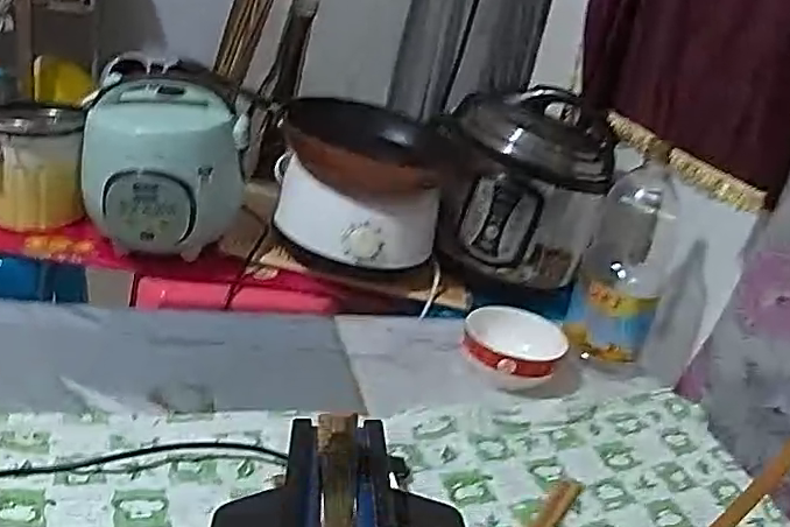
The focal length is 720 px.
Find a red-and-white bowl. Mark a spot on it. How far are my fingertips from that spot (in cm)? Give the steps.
Where the fingertips would meet: pixel (337, 449), depth ≈ 13.1 cm
Red-and-white bowl: pixel (519, 350), depth ≈ 76.2 cm
Ahead = object depth - fingertip depth = 76.2 - 13.1 = 63.1 cm
Right of the fingertips ≈ 19.7 cm
Down from the fingertips ≈ 6.1 cm
Total distance = sqrt(ahead^2 + right^2 + down^2) = sqrt(63.1^2 + 19.7^2 + 6.1^2) = 66.4 cm
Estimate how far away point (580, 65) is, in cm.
112.5
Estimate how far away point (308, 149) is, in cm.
87.9
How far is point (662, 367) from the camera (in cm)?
94.4
